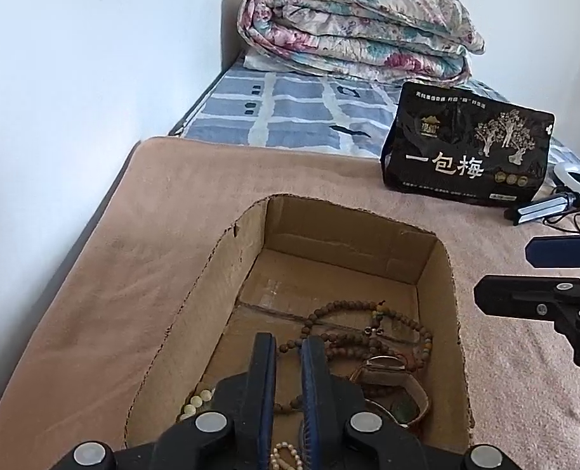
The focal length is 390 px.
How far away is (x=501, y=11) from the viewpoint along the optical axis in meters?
1.302

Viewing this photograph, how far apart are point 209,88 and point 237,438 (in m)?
0.985

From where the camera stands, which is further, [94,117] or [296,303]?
[94,117]

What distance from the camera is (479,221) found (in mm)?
479

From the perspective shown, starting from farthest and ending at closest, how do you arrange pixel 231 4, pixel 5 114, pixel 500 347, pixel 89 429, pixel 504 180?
pixel 231 4, pixel 504 180, pixel 500 347, pixel 5 114, pixel 89 429

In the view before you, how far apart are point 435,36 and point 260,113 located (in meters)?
0.641

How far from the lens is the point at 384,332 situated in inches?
12.00

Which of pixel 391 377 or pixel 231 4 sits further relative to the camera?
pixel 231 4

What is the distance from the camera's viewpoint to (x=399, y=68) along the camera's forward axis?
42.12 inches

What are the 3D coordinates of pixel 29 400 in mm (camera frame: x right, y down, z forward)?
(-187, 118, 217)

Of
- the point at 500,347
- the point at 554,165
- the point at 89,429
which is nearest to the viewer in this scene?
the point at 89,429

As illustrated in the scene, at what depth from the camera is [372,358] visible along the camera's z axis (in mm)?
257

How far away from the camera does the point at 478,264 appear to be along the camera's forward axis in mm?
403

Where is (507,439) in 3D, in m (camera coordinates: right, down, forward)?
(0.164, 0.152, 0.231)

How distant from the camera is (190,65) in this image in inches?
29.36

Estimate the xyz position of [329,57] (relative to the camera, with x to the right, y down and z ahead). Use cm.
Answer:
(11.4, -51.6, 105.2)

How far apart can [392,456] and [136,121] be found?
0.548 m

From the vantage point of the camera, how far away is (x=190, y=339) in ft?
0.781

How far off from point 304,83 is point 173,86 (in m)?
0.440

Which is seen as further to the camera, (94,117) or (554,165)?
(554,165)

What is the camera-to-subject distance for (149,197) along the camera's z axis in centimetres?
44.4

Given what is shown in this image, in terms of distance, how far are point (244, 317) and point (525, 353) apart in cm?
25.6

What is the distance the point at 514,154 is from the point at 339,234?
0.310 meters
